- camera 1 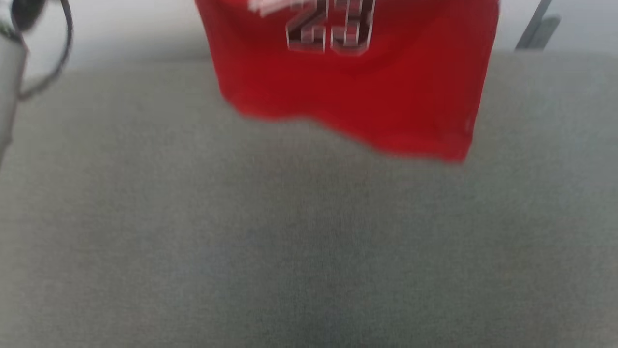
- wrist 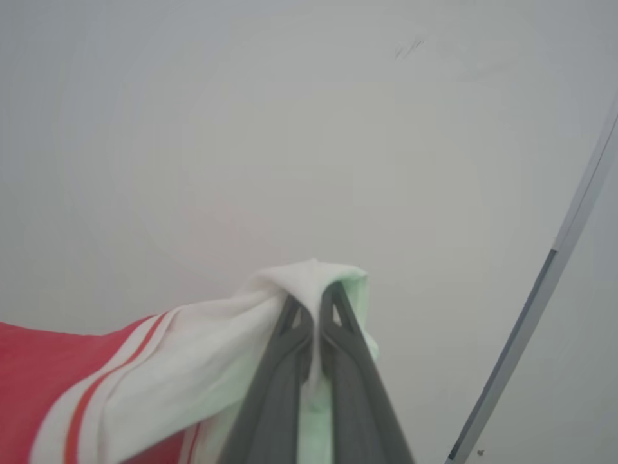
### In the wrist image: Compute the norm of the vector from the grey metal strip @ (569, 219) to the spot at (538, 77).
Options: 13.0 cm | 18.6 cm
18.6 cm

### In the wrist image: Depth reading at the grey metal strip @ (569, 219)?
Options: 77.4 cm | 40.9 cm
40.9 cm

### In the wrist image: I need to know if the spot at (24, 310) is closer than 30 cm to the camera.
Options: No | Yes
No

